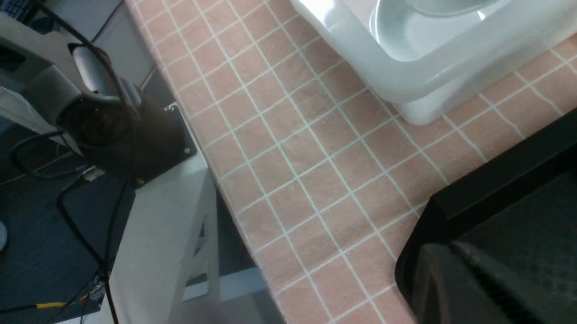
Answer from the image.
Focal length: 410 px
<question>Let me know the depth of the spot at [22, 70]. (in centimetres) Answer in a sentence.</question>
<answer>From the viewpoint of this photo, the spot at [22, 70] is 34.1 cm away.</answer>
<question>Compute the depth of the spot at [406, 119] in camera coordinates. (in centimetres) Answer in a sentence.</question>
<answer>In this image, the depth of the spot at [406, 119] is roughly 41.1 cm.</answer>
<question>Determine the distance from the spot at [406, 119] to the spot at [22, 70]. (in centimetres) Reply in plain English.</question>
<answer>Straight-line distance, the spot at [406, 119] to the spot at [22, 70]: 34.7 cm.</answer>
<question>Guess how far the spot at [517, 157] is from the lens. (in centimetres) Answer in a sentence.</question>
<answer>The scene depth at the spot at [517, 157] is 34.6 cm.</answer>
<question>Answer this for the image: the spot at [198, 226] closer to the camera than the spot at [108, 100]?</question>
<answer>no</answer>
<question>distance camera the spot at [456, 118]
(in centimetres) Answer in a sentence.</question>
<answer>The estimated depth of the spot at [456, 118] from the camera is 40.1 cm.</answer>
